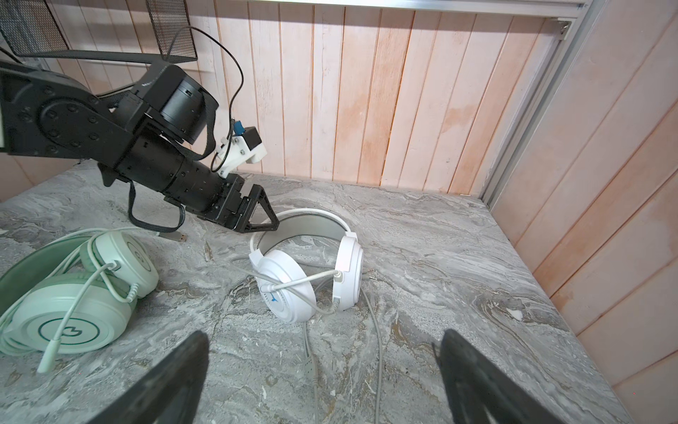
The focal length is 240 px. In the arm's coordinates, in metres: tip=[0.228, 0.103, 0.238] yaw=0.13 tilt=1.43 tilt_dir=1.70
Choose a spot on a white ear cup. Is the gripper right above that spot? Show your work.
White ear cup: at (118, 248)
Going straight down, the gripper lands: below the image
Gap right in the image ≈ -0.267 m
Gap up in the image ≈ 0.182 m
Image right, in the arm's axes = (cos(yaw), sin(yaw)) = (cos(0.13), sin(0.13)) = (0.992, 0.130)
Image up, in the arm's axes = (-sin(yaw), cos(yaw)) = (-0.130, 0.992)
Move = gap right · image right + gap up · image up = -0.267 · (0.992, 0.130) + 0.182 · (-0.130, 0.992) = (-0.289, 0.146) m
Goal = tip + move = (0.228, 0.103) + (-0.289, 0.146) = (-0.061, 0.249) m
Distance to move = √((-0.289)² + 0.146²) = 0.324 m
Lined up (within 0.02 m)? 0.324 ≥ 0.02, so no
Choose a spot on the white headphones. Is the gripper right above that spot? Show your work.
White headphones: at (69, 312)
Going straight down, the gripper lands: below the image
Gap right in the image ≈ -0.260 m
Gap up in the image ≈ 0.095 m
Image right, in the arm's axes = (cos(yaw), sin(yaw)) = (cos(0.13), sin(0.13)) = (0.992, 0.130)
Image up, in the arm's axes = (-sin(yaw), cos(yaw)) = (-0.130, 0.992)
Move = gap right · image right + gap up · image up = -0.260 · (0.992, 0.130) + 0.095 · (-0.130, 0.992) = (-0.270, 0.060) m
Goal = tip + move = (0.228, 0.103) + (-0.270, 0.060) = (-0.042, 0.163) m
Distance to move = √((-0.270)² + 0.060²) = 0.277 m
Lined up (within 0.02 m)? 0.277 ≥ 0.02, so no
